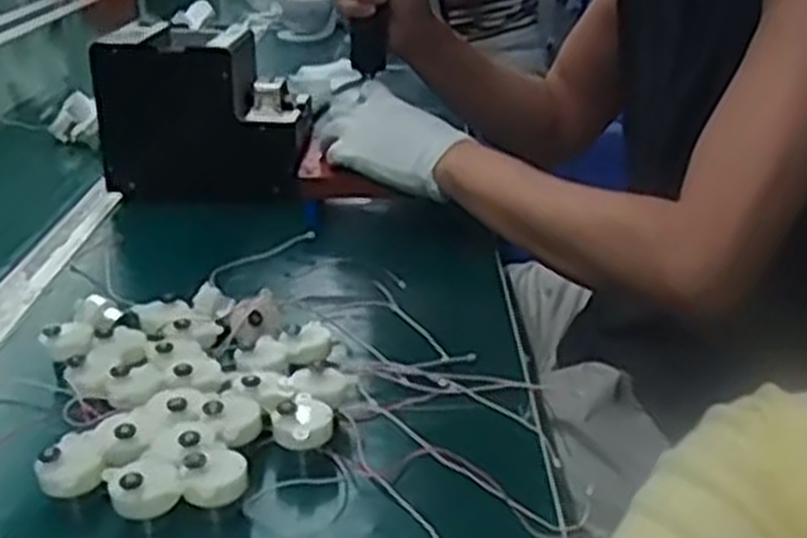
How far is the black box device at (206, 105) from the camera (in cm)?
90.9
